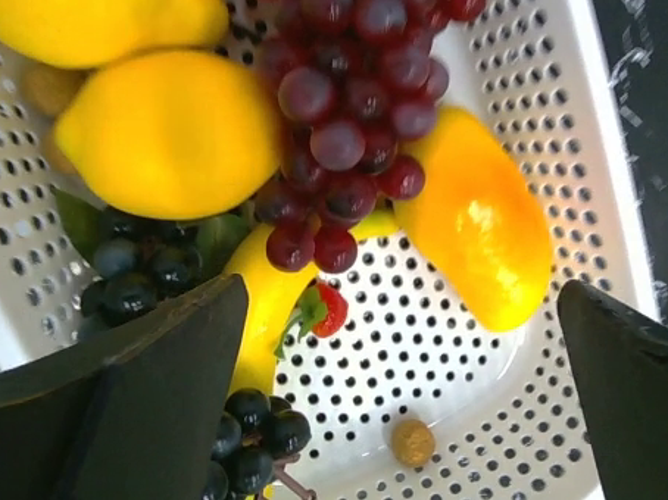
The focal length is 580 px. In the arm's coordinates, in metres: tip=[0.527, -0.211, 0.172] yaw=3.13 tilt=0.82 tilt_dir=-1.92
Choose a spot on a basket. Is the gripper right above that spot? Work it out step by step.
Basket: at (586, 121)
Going straight down, the gripper lands at: (322, 233)
Gap right in the picture ≈ 0.106 m
Gap up in the picture ≈ 0.050 m
Picture right, in the arm's axes = (cos(yaw), sin(yaw)) = (cos(3.13), sin(3.13)) = (-1.000, 0.012)
Picture up, in the arm's axes = (-sin(yaw), cos(yaw)) = (-0.012, -1.000)
Move = gap right · picture right + gap up · picture up = 0.106 · (-1.000, 0.012) + 0.050 · (-0.012, -1.000) = (-0.107, -0.049) m
New position = tip + move = (0.527, -0.211) + (-0.107, -0.049) = (0.420, -0.260) m
Length of the move = √((-0.107)² + (-0.049)²) = 0.118 m
Lined up (within 0.02 m)? 0.118 ≥ 0.02, so no
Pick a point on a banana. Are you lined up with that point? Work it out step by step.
Banana: at (268, 296)
Going straight down, the gripper lands at: (322, 233)
Gap right in the picture ≈ -0.023 m
Gap up in the picture ≈ -0.028 m
Picture right, in the arm's axes = (cos(yaw), sin(yaw)) = (cos(3.13), sin(3.13)) = (-1.000, 0.012)
Picture up, in the arm's axes = (-sin(yaw), cos(yaw)) = (-0.012, -1.000)
Move = gap right · picture right + gap up · picture up = -0.023 · (-1.000, 0.012) + (-0.028) · (-0.012, -1.000) = (0.023, 0.028) m
New position = tip + move = (0.527, -0.211) + (0.023, 0.028) = (0.550, -0.183) m
Length of the move = √(0.023² + 0.028²) = 0.036 m
Lined up (within 0.02 m)? 0.036 ≥ 0.02, so no
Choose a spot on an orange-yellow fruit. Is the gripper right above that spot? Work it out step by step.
Orange-yellow fruit: at (481, 225)
Going straight down, the gripper lands at: (322, 233)
Gap right in the picture ≈ 0.071 m
Gap up in the picture ≈ 0.003 m
Picture right, in the arm's axes = (cos(yaw), sin(yaw)) = (cos(3.13), sin(3.13)) = (-1.000, 0.012)
Picture up, in the arm's axes = (-sin(yaw), cos(yaw)) = (-0.012, -1.000)
Move = gap right · picture right + gap up · picture up = 0.071 · (-1.000, 0.012) + 0.003 · (-0.012, -1.000) = (-0.071, -0.002) m
New position = tip + move = (0.527, -0.211) + (-0.071, -0.002) = (0.456, -0.213) m
Length of the move = √((-0.071)² + (-0.002)²) = 0.071 m
Lined up (within 0.02 m)? 0.071 ≥ 0.02, so no
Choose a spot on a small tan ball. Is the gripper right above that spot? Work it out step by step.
Small tan ball: at (411, 441)
Going straight down, the gripper lands at: (322, 233)
Gap right in the picture ≈ 0.052 m
Gap up in the picture ≈ -0.116 m
Picture right, in the arm's axes = (cos(yaw), sin(yaw)) = (cos(3.13), sin(3.13)) = (-1.000, 0.012)
Picture up, in the arm's axes = (-sin(yaw), cos(yaw)) = (-0.012, -1.000)
Move = gap right · picture right + gap up · picture up = 0.052 · (-1.000, 0.012) + (-0.116) · (-0.012, -1.000) = (-0.051, 0.117) m
New position = tip + move = (0.527, -0.211) + (-0.051, 0.117) = (0.476, -0.094) m
Length of the move = √((-0.051)² + 0.117²) = 0.128 m
Lined up (within 0.02 m)? 0.128 ≥ 0.02, so no
